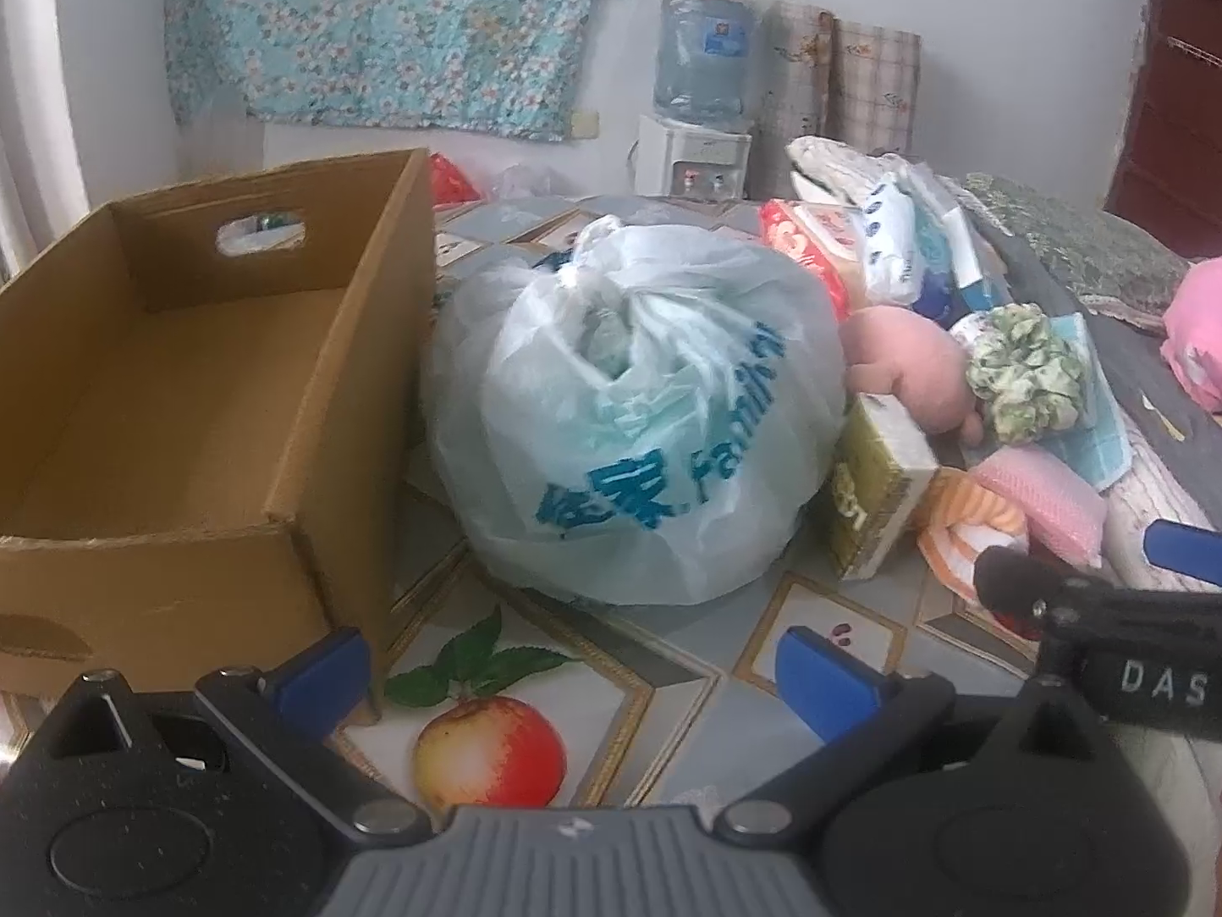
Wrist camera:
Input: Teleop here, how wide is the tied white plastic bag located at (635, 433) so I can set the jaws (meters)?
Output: 0.193 m.
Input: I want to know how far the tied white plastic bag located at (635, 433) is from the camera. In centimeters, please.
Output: 23.6 cm.
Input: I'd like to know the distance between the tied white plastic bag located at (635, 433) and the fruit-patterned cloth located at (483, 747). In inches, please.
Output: 5.2 in.
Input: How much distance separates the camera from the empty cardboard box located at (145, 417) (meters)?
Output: 0.362 m.
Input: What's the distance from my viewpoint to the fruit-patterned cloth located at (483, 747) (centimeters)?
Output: 23.1 cm.
